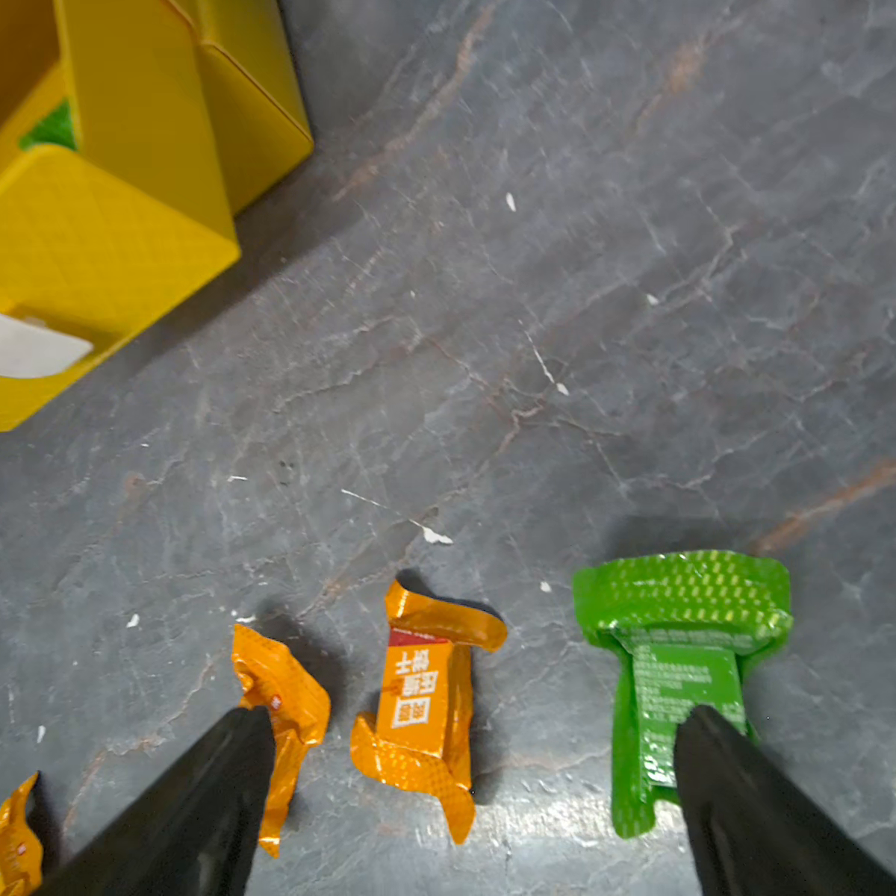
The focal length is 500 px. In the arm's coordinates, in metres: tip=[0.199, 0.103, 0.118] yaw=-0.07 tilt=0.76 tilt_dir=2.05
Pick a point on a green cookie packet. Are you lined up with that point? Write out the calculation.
Green cookie packet: at (692, 617)
Where the gripper would land if lowered vertically: (593, 640)
Gap right in the picture ~ 0.034 m
Gap up in the picture ~ 0.010 m
Picture right, in the arm's axes = (cos(yaw), sin(yaw)) = (cos(-0.07), sin(-0.07)) = (0.998, -0.070)
Picture up, in the arm's axes = (-sin(yaw), cos(yaw)) = (0.070, 0.998)
Move = gap right * picture right + gap up * picture up = 0.034 * (0.998, -0.070) + 0.010 * (0.070, 0.998) = (0.035, 0.008) m
Goal = tip + move = (0.199, 0.103) + (0.035, 0.008) = (0.234, 0.111) m
Length of the move = sqrt(0.035**2 + 0.008**2) = 0.036 m
Lined up (within 0.02 m)? 0.036 >= 0.02, so no
